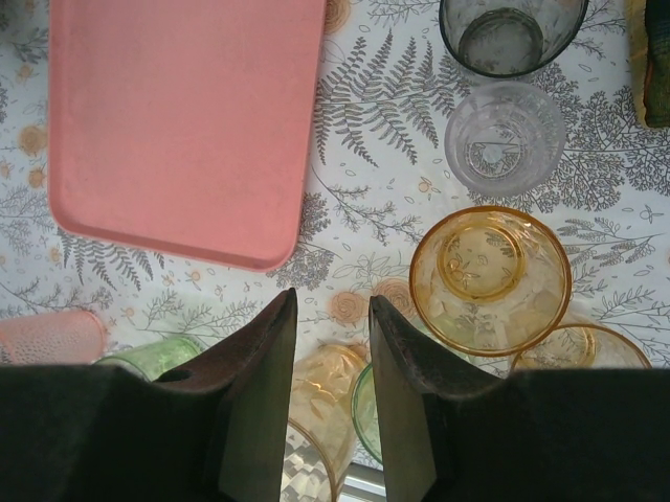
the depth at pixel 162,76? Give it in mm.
Depth: 363 millimeters.

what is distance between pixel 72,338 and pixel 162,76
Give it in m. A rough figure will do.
Close to 0.26 meters.

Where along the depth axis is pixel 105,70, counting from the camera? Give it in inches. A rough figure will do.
Estimated at 15 inches.

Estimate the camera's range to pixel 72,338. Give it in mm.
About 383 millimeters from the camera.

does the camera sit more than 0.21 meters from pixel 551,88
yes

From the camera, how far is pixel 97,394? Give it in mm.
It's 33 millimeters away.

